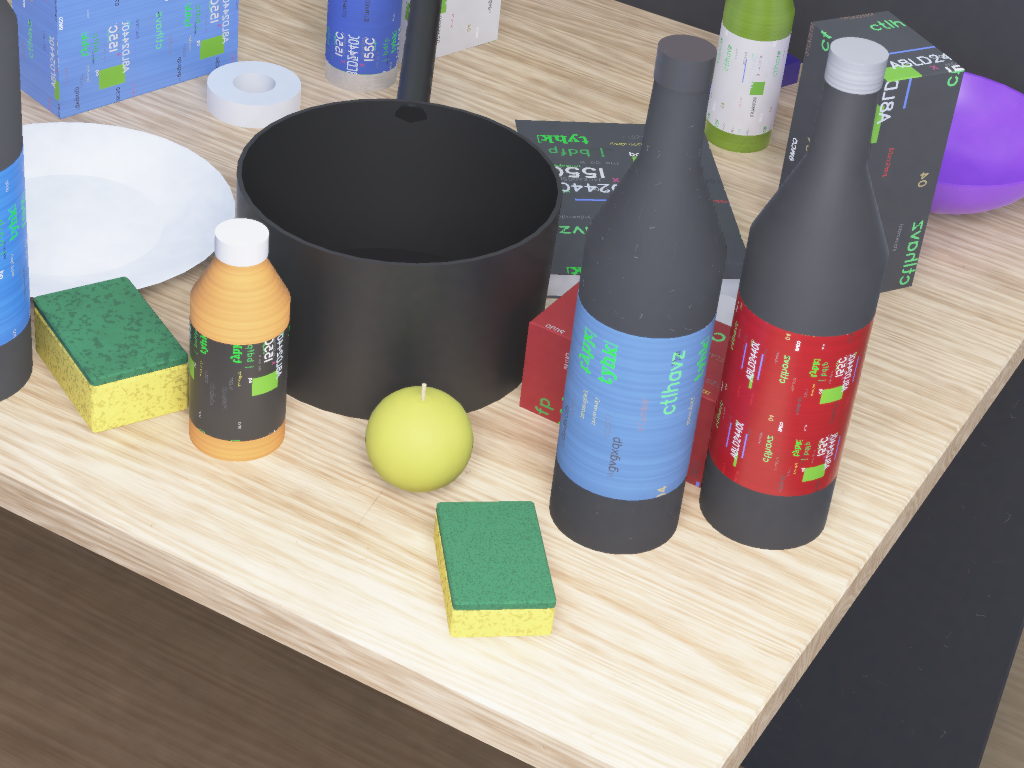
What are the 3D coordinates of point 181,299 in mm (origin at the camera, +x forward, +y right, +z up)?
(1374, -214, 55)

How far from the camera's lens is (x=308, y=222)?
1405 millimetres

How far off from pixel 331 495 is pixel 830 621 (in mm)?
294

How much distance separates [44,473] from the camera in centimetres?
121.7

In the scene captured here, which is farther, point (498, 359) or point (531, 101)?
point (531, 101)

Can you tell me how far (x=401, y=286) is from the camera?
122.8cm

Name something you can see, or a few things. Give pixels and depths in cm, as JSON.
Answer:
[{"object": "bottle", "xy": [643, 326], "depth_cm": 111.6}, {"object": "sponge", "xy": [111, 354], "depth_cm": 124.8}]

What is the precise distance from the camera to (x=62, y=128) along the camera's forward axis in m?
1.502

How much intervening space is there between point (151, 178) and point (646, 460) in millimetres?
483

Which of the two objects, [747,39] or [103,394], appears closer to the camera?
[103,394]

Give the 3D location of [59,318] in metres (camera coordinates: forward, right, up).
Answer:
(1.273, -0.271, 0.039)

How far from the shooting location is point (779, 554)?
1221 mm

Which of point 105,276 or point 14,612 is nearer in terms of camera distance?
point 105,276

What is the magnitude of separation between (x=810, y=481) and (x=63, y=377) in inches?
17.64

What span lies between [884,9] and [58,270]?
0.736m

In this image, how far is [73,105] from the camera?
1.548 meters

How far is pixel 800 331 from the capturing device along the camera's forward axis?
1.136m

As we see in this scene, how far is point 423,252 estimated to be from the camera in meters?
1.440
